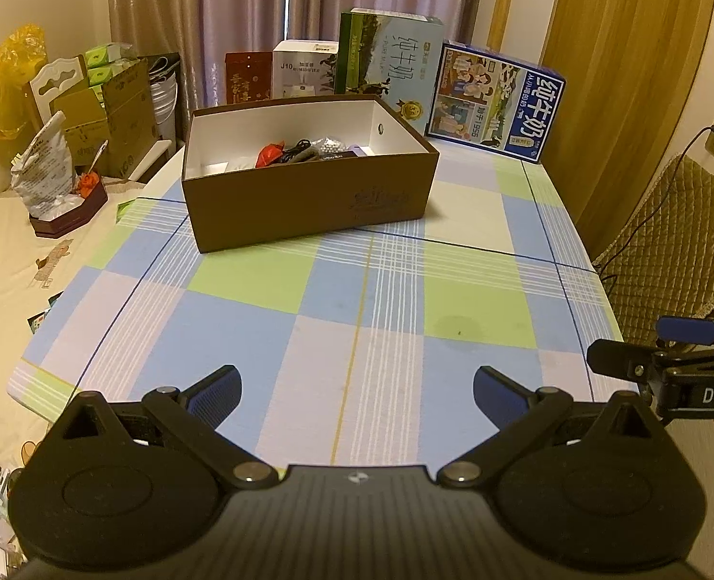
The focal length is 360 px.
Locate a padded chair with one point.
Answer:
(673, 246)

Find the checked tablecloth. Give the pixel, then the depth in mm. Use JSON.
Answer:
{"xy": [367, 304], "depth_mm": 424}

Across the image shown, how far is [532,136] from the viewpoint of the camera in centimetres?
68.8

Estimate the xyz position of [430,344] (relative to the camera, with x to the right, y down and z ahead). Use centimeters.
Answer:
(8.2, 6.1, 39.1)

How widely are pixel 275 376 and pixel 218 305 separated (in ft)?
0.39

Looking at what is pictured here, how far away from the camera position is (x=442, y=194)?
59.9 centimetres

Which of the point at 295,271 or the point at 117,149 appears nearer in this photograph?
the point at 295,271

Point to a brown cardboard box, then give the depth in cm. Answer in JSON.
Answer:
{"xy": [309, 208], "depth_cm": 45.7}

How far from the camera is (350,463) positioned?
0.29m

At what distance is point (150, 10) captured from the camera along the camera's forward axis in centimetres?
115.6

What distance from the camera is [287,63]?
24.12 inches

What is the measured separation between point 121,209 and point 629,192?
1481 millimetres

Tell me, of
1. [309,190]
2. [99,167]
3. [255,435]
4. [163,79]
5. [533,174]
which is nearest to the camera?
[255,435]

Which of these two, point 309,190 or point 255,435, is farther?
point 309,190

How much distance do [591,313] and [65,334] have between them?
0.72 meters

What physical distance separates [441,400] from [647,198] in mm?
929

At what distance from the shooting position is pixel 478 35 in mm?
1087

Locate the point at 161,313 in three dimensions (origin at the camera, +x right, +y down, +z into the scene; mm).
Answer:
(-232, 29, 379)

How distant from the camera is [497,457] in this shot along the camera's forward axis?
2.50 inches

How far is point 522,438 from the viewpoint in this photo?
0.226ft
